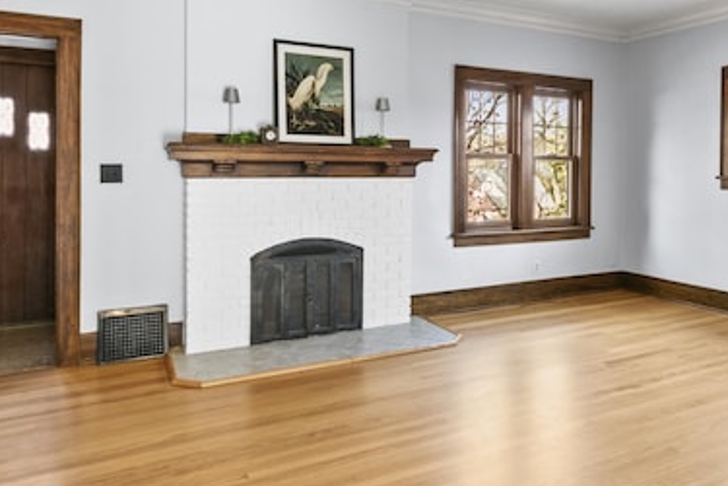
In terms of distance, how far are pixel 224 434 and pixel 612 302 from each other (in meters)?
4.53

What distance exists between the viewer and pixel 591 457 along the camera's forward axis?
2.98 meters

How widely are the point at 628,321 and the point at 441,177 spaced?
2.17 meters

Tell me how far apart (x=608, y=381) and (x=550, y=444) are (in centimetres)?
114

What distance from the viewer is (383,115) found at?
220 inches

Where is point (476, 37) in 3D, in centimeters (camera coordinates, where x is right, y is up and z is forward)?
(110, 198, 619)

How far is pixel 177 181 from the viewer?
4960 mm

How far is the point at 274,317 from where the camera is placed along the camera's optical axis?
5109 mm

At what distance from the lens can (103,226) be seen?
4782 millimetres

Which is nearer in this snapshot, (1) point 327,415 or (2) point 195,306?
(1) point 327,415

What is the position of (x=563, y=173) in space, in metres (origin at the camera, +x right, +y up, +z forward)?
(2.20, 0.75, 6.92)

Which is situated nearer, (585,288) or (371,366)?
(371,366)

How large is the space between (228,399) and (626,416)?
231 cm

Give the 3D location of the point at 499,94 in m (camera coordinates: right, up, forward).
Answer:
(1.39, 1.51, 6.47)

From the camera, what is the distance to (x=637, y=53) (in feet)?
22.7

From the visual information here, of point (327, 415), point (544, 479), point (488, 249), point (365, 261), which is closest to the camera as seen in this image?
point (544, 479)

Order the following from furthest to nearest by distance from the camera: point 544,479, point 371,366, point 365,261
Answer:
point 365,261 → point 371,366 → point 544,479

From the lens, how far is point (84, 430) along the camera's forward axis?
11.7ft

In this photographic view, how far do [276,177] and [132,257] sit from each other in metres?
1.18

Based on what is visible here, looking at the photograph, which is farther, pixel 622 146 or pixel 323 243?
pixel 622 146

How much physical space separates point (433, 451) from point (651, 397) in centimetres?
154

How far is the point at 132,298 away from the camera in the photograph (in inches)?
193

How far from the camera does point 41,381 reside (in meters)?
4.42
